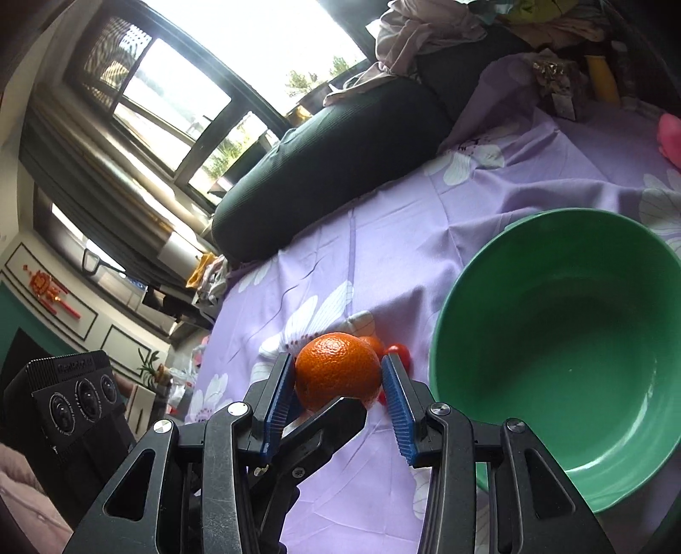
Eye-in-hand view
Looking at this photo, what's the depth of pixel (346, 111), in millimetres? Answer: 486 mm.
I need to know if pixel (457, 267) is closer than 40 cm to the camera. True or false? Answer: True.
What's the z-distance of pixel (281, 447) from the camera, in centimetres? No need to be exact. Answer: 8 cm.
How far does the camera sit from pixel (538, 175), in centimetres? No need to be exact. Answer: 25 cm.
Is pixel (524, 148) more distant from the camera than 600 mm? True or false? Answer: False.
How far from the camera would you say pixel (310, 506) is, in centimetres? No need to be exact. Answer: 20 cm.
